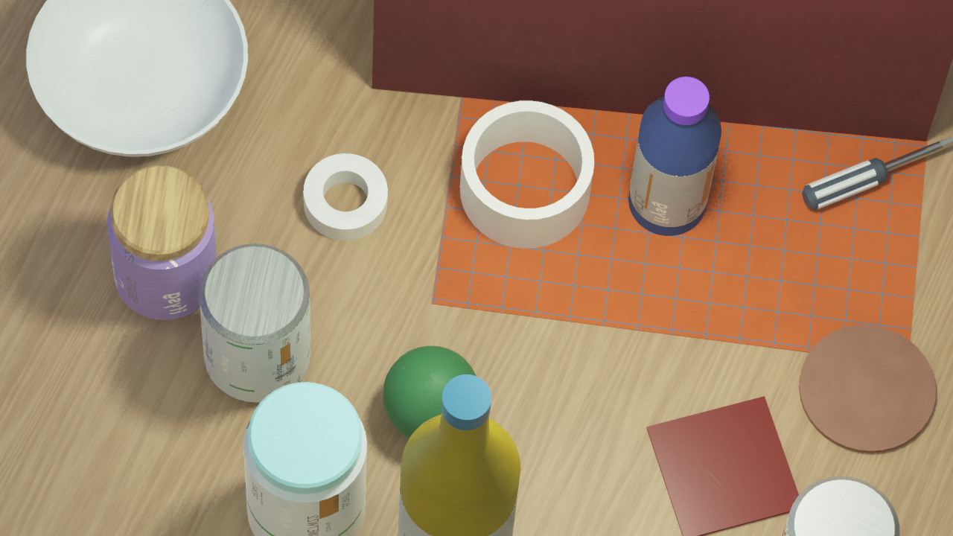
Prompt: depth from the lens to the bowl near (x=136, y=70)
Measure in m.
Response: ~2.71 meters

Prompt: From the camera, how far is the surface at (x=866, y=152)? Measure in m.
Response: ~2.71 meters

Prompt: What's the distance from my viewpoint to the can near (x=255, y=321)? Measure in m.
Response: ~2.52 meters

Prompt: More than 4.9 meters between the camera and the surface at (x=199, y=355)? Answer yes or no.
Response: No

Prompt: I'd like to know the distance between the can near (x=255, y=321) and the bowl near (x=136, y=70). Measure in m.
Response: ~0.28 meters

